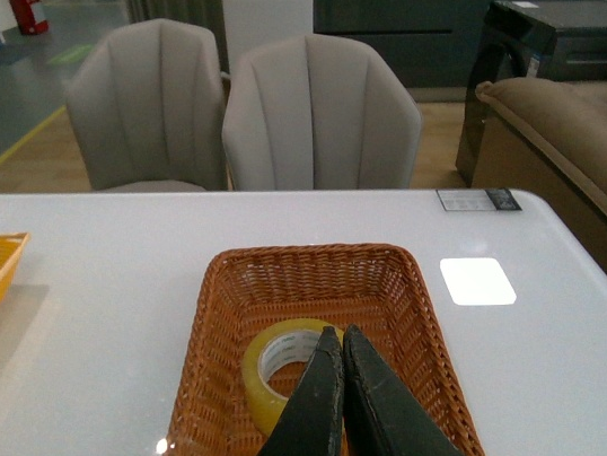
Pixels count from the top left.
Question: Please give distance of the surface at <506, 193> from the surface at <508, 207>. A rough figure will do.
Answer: Approximately 4 cm.

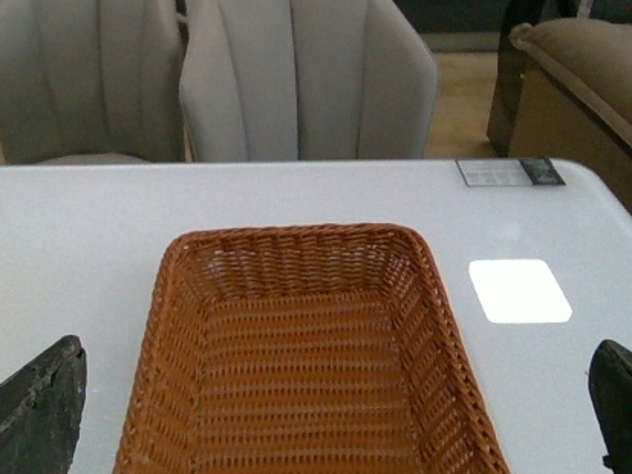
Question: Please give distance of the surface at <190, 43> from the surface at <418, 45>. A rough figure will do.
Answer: Approximately 39 cm.

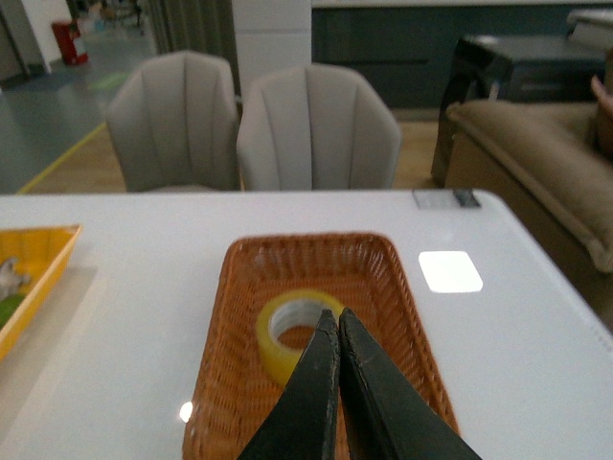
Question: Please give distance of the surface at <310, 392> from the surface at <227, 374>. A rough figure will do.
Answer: Approximately 38 cm.

